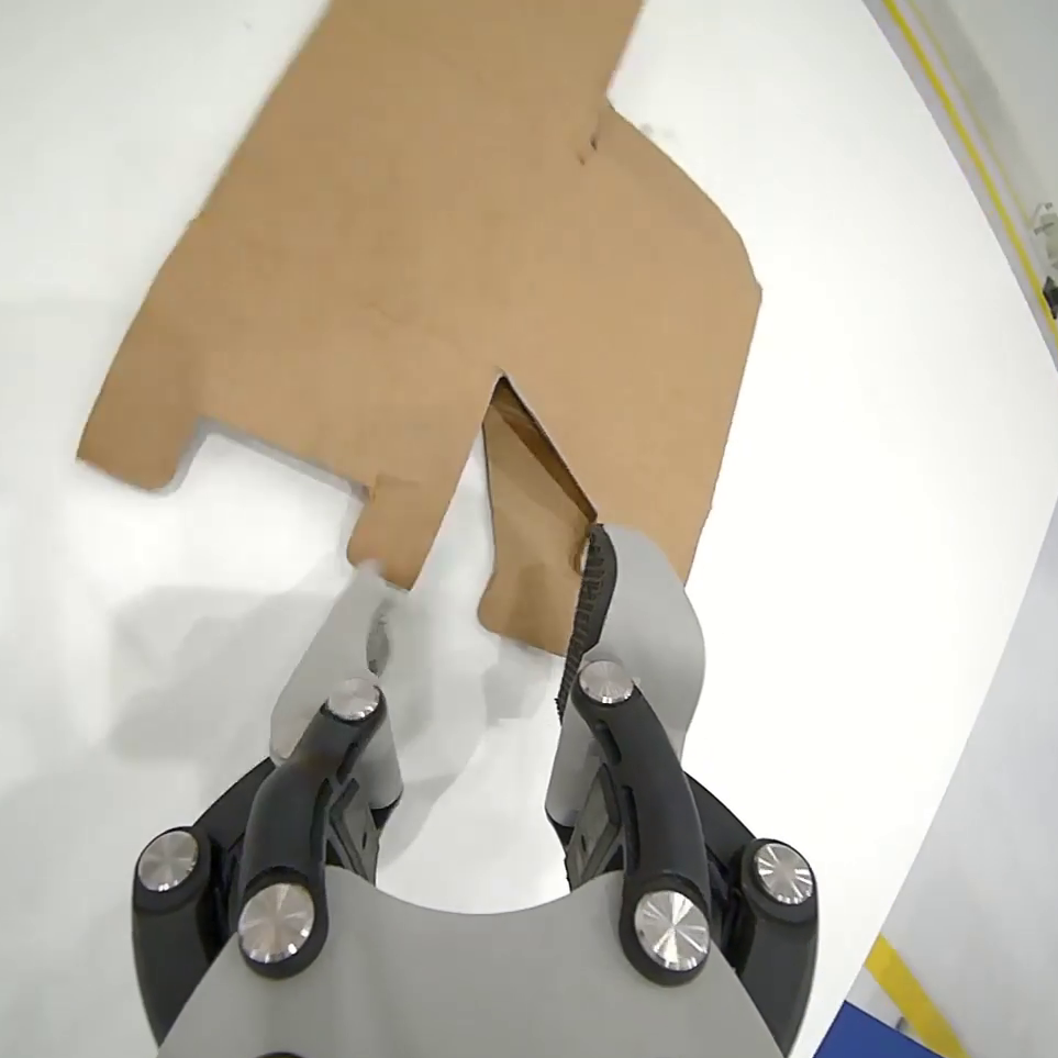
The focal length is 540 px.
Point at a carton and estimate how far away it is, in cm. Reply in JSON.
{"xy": [440, 274], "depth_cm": 15.0}
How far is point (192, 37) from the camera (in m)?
0.13
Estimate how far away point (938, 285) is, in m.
0.28
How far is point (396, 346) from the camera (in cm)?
14.3
